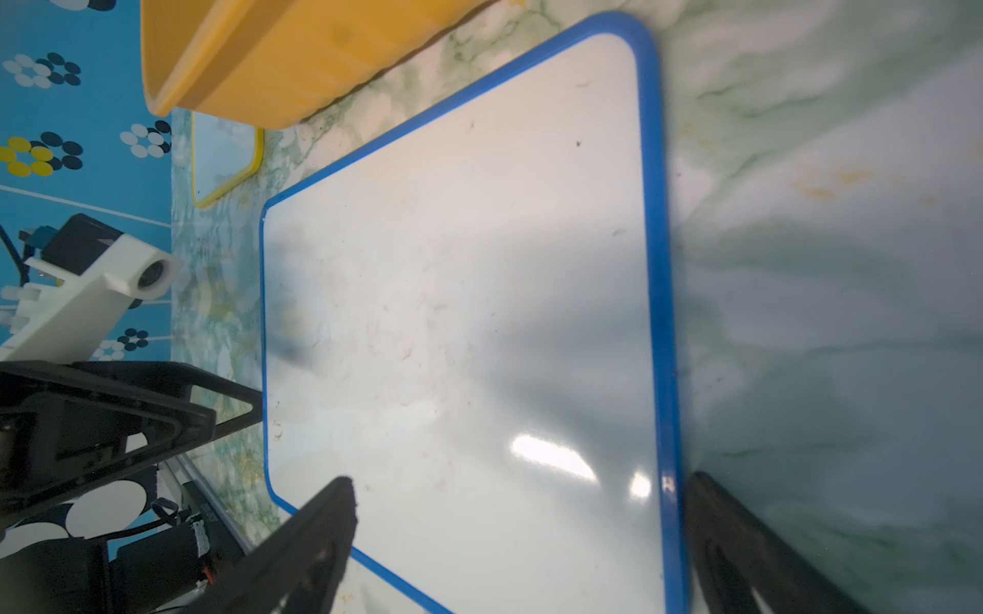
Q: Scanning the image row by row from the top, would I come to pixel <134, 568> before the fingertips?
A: No.
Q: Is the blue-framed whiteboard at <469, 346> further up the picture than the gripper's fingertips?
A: Yes.
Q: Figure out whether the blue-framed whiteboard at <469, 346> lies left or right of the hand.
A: That's left.
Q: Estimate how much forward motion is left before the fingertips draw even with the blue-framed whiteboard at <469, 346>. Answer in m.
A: 0.057 m more.
